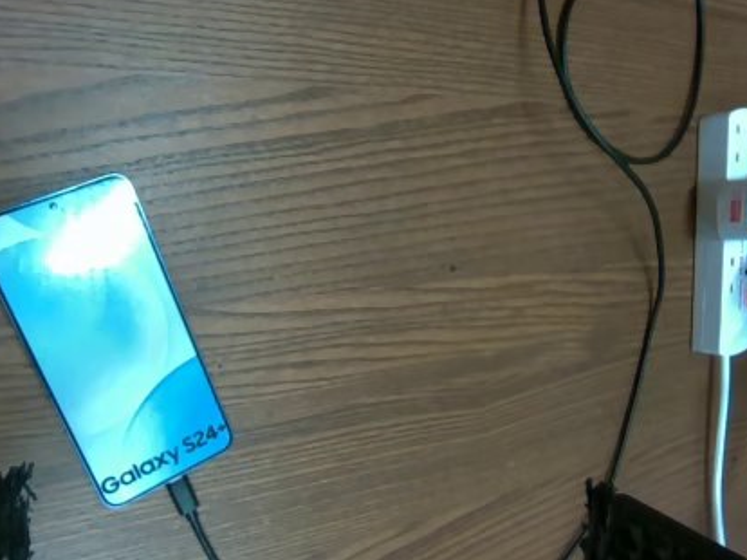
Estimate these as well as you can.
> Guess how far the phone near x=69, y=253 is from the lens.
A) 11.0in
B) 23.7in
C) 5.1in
A)
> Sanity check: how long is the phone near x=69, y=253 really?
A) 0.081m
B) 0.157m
B)
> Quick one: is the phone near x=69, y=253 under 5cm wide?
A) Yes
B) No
B)
